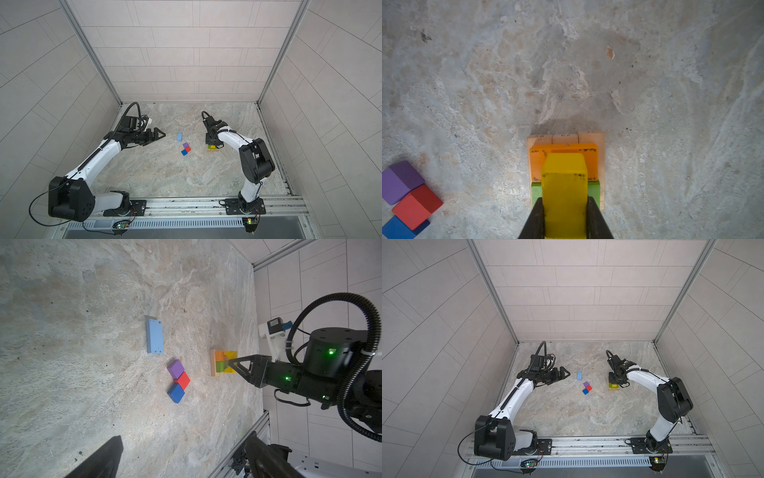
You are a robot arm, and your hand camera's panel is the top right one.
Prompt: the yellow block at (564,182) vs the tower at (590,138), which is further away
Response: The tower.

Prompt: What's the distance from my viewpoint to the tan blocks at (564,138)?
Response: Around 5.0 in.

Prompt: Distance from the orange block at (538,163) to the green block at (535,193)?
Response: Around 1.0 in.

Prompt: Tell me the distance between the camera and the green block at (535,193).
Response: Around 4.6 in.

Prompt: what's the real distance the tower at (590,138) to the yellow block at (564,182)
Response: Around 2.1 in.

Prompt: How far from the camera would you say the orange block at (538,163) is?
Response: Around 4.5 in.

